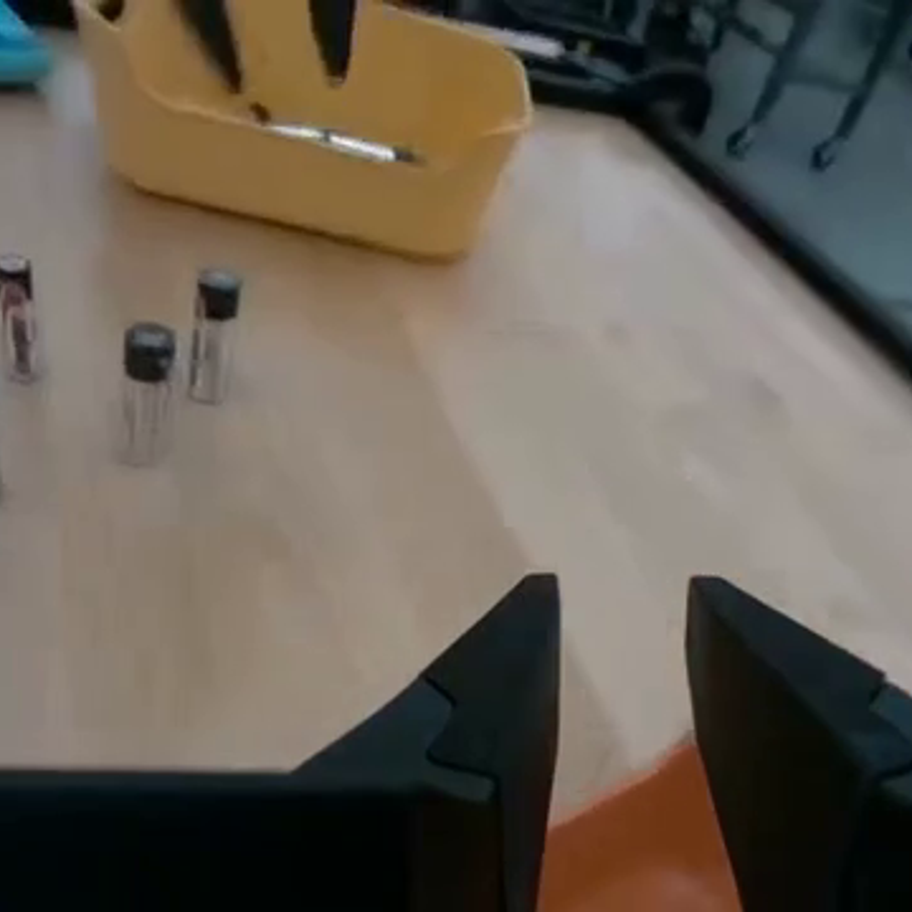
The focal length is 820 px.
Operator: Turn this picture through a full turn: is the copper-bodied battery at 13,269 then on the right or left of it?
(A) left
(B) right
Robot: (A) left
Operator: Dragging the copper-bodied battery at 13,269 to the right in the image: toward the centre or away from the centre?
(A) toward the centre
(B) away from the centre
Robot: (A) toward the centre
